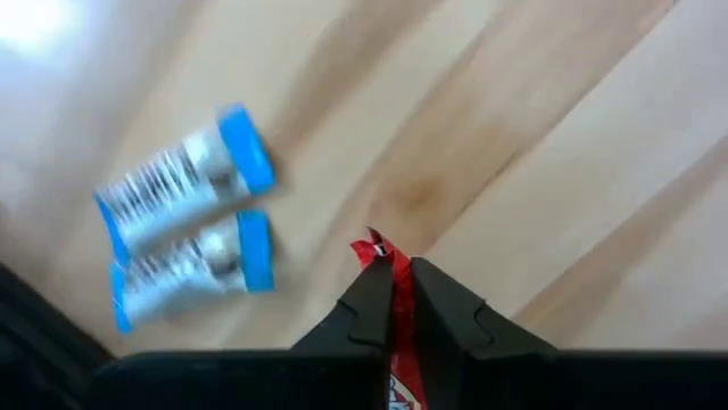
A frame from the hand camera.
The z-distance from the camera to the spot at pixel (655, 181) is 5.3 in.
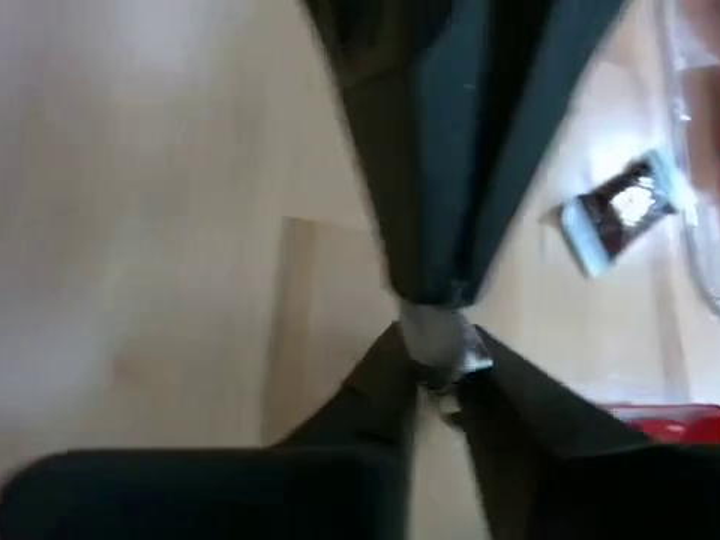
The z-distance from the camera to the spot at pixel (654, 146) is 8.9 in.
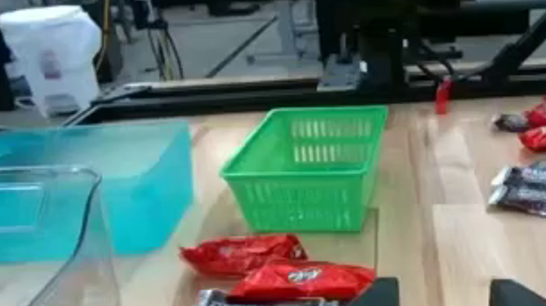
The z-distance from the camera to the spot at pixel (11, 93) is 166.6 in.
